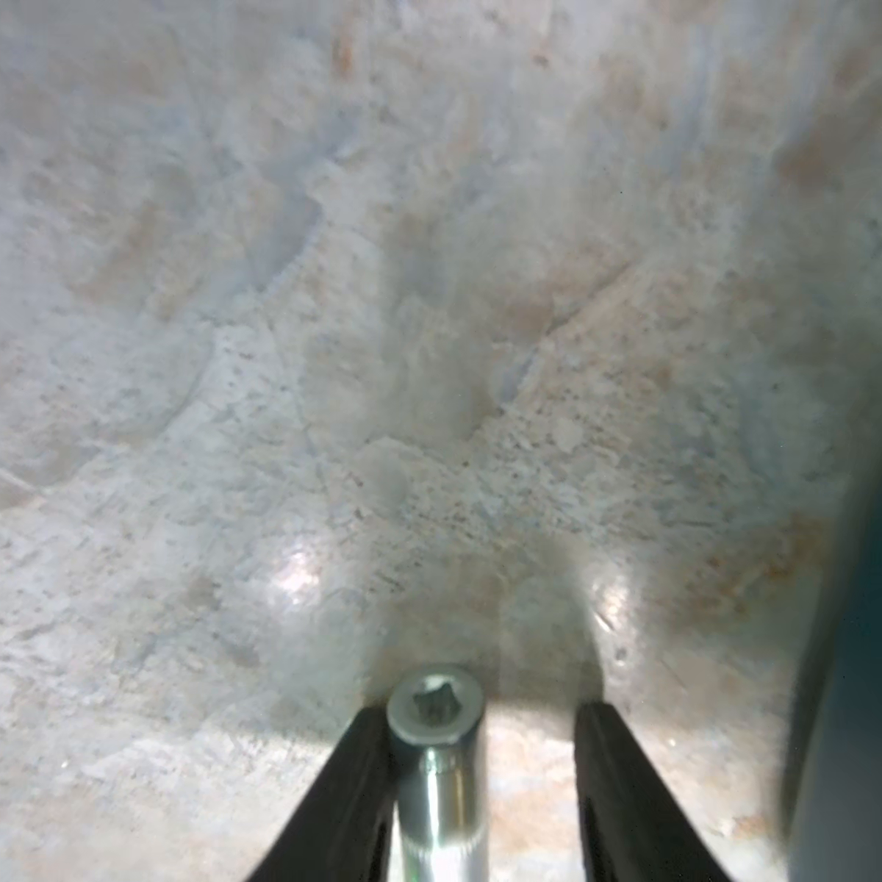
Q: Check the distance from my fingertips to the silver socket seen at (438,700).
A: ~1.4 centimeters
